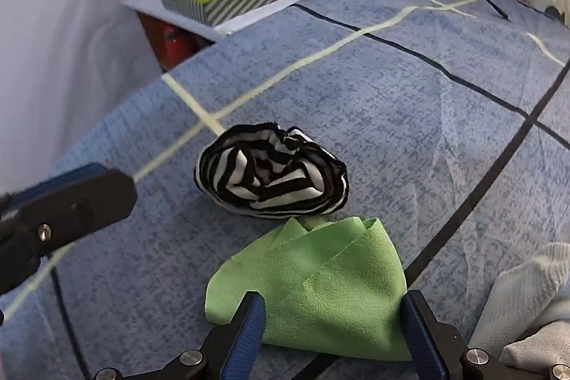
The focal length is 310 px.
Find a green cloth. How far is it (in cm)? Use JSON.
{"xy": [330, 283], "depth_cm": 11.7}
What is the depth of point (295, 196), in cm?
13.6
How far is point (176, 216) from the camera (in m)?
0.156
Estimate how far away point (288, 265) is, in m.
0.127
